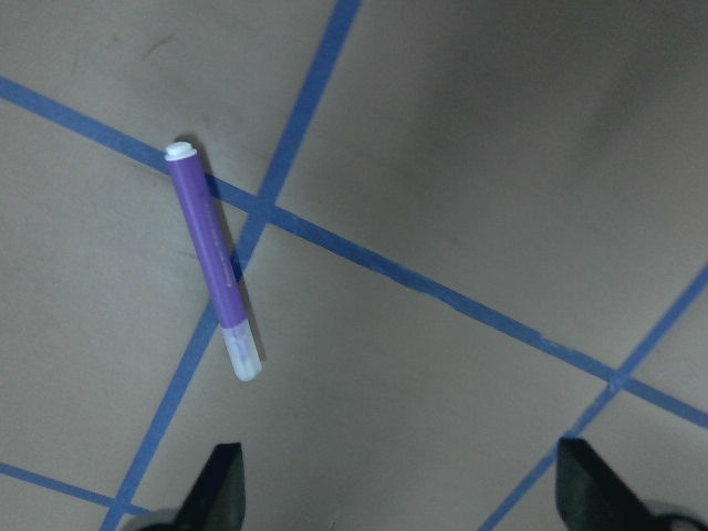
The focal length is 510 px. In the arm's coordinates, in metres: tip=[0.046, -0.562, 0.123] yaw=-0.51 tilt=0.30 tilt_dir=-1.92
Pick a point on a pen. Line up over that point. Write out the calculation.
Pen: pixel (215, 272)
Spot straight below the gripper: (368, 275)
Offset right in the image ≈ -0.081 m
Offset up in the image ≈ 0.008 m
Image right, in the arm's axes = (cos(yaw), sin(yaw)) = (cos(-0.51), sin(-0.51)) = (0.873, -0.488)
Image up, in the arm's axes = (-sin(yaw), cos(yaw)) = (0.488, 0.873)
Move = offset right × image right + offset up × image up = -0.081 × (0.873, -0.488) + 0.008 × (0.488, 0.873) = (-0.067, 0.047) m
New position = tip + move = (0.046, -0.562) + (-0.067, 0.047) = (-0.021, -0.515) m
Distance to move = √((-0.067)² + 0.047²) = 0.082 m
Already lined up (within 0.02 m)? 0.082 ≥ 0.02, so no
